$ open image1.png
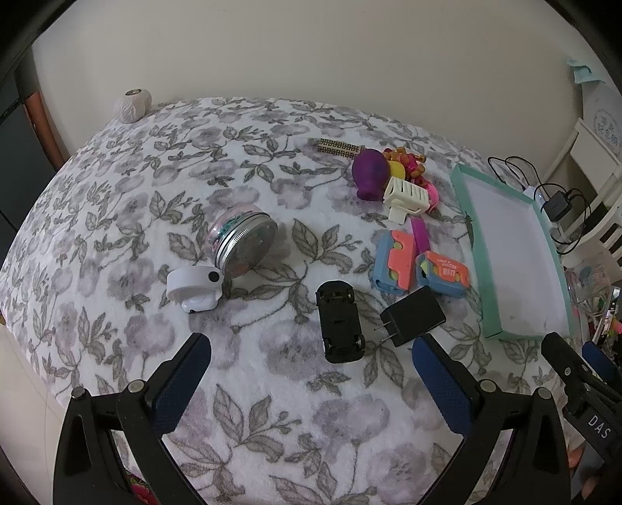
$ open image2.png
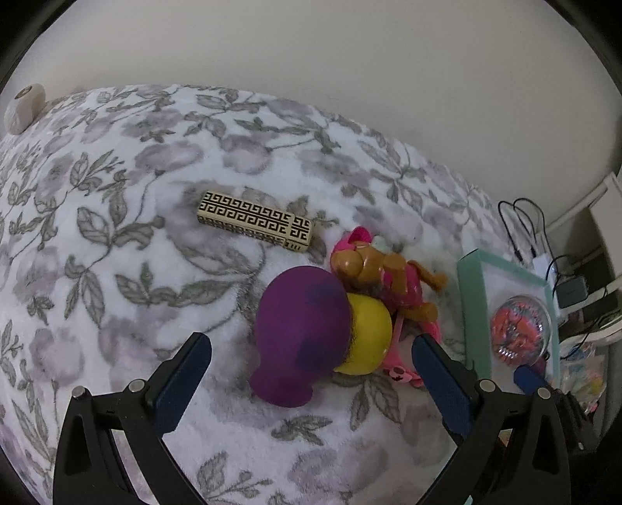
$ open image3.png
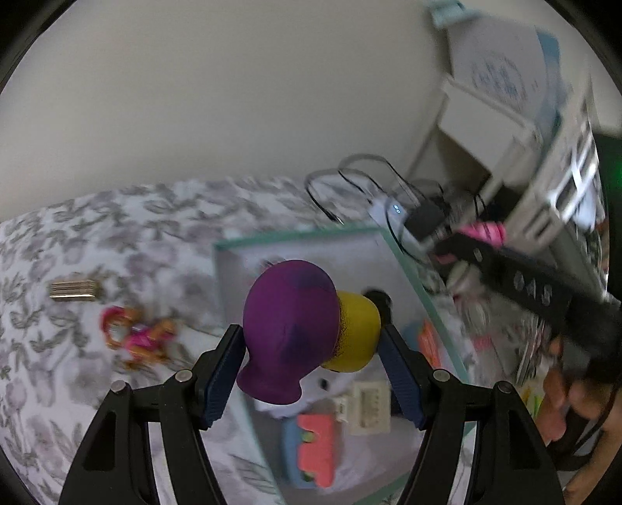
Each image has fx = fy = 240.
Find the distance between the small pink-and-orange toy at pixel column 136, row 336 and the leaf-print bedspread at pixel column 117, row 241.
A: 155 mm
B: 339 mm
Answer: A
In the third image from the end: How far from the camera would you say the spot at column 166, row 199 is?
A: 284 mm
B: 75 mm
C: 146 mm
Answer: A
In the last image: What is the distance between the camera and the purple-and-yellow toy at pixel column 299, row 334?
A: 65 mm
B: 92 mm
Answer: B
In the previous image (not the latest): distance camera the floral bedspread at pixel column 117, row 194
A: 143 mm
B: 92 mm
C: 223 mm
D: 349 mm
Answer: A
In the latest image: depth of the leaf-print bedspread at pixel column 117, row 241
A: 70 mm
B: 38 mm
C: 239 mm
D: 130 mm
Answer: C
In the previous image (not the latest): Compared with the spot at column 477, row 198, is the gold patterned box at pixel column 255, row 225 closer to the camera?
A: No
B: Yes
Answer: B
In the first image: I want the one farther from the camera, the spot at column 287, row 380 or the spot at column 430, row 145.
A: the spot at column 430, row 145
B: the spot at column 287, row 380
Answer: A
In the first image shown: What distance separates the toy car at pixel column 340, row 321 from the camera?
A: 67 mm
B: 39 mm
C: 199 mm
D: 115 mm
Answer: C
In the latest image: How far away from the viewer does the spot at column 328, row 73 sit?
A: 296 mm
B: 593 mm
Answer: A
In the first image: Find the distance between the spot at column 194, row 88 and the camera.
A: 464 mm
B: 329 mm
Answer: A
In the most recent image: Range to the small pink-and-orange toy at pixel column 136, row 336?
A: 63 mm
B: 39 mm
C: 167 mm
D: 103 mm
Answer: C
